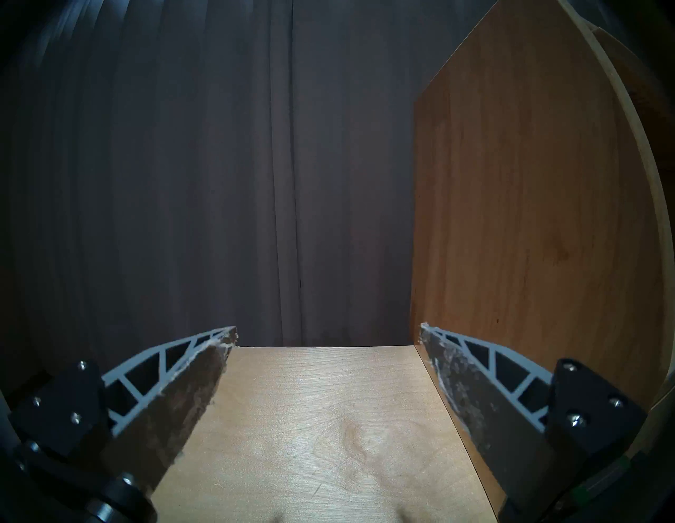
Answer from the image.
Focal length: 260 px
The z-distance from the camera to the spot at pixel <111, 313> is 101.2 centimeters.
The estimated depth of the spot at pixel <256, 194> from the camera is 89.3 centimeters.
A straight line from the spot at pixel <514, 58> to the spot at pixel <256, 194> would be 85.6 centimeters long.
The estimated depth of the spot at pixel <181, 198> from the camera is 90.3 centimeters.
The spot at pixel <551, 80> is at a depth of 11.1 centimeters.
Relative to the spot at pixel <514, 58>, the spot at pixel <277, 89> is further back by 69.0 centimeters.
